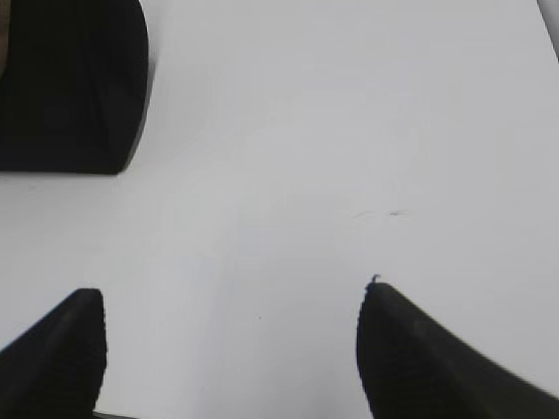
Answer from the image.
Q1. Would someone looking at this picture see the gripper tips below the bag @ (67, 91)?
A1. Yes.

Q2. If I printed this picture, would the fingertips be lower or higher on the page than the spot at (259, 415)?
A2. Higher.

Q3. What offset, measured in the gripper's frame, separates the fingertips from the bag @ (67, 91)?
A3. 116 millimeters left, 11 millimeters up and 271 millimeters forward.

